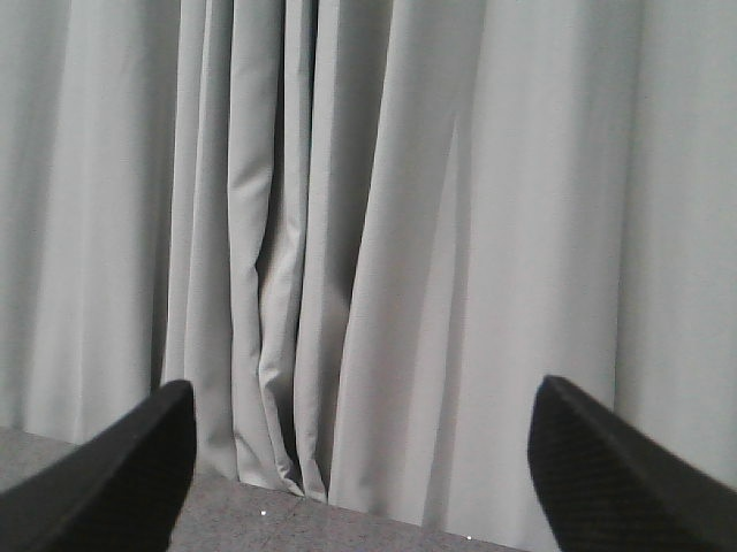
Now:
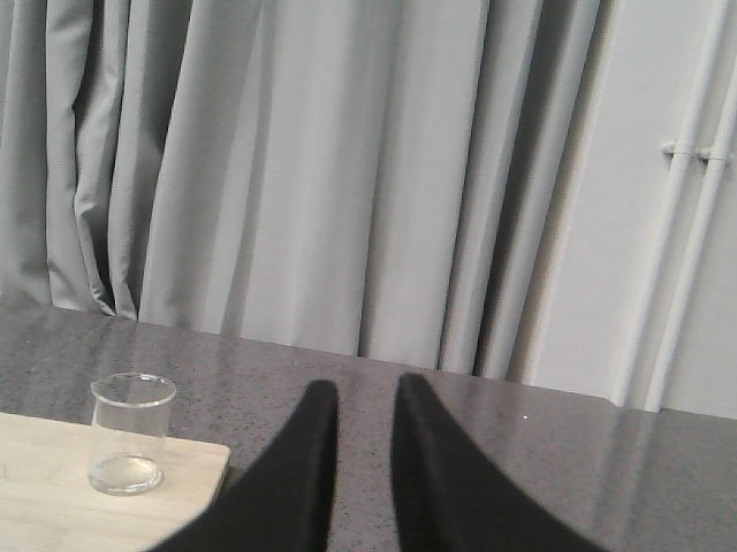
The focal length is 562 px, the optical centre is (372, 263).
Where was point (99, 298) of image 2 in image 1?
[286, 476]
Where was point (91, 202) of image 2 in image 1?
[276, 370]
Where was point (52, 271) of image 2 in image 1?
[238, 441]
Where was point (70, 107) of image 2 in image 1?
[253, 266]
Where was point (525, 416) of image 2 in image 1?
out of view
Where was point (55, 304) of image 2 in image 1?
[242, 478]
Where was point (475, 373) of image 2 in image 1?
out of view
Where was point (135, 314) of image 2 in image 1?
[324, 495]
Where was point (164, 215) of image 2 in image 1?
[352, 381]
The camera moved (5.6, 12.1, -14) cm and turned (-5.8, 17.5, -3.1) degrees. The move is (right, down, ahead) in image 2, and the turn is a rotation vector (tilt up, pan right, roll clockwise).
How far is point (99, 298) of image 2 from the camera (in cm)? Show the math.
Match in image 1: (286, 476)
Lens distortion: small
Without the rotation = (286, 476) rotated by (5.8, -17.5, 3.1) degrees = (91, 421)
Parallax in y = 421 - 298 = 123 px
Pixels from centre = 421 - 263 = 158 px
Depth = (focal length * move down - pixels from centre * move ahead) / parallax = (562 * 12.1 - 158 * (-14)) / 123 = (6800.2 - (-2212)) / 123 = 9012.2 / 123 = 73.3 cm
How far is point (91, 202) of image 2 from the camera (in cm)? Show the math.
Match in image 1: (276, 370)
Lens distortion: small
Without the rotation = (276, 370) rotated by (5.8, -17.5, 3.1) degrees = (81, 309)
Parallax in y = 309 - 202 = 107 px
Pixels from centre = 309 - 263 = 46 px
Depth = (focal length * move down - pixels from centre * move ahead) / parallax = (562 * 12.1 - 46 * (-14)) / 107 = (6800.2 - (-644)) / 107 = 7444.2 / 107 = 69.6 cm
